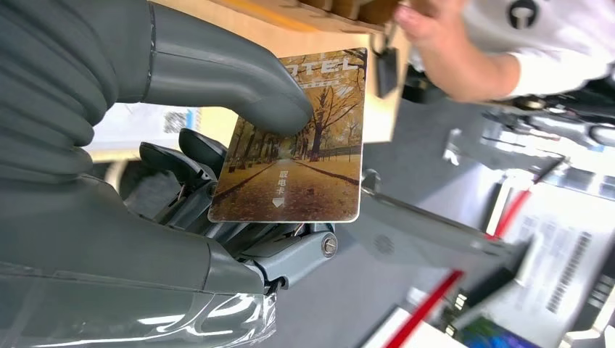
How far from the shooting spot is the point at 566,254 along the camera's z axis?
7.18 metres

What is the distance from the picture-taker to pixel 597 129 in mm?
1627

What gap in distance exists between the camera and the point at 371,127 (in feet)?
1.91

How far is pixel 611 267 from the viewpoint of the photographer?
6.71 m

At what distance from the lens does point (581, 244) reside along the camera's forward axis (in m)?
6.97

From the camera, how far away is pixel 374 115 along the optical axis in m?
0.58
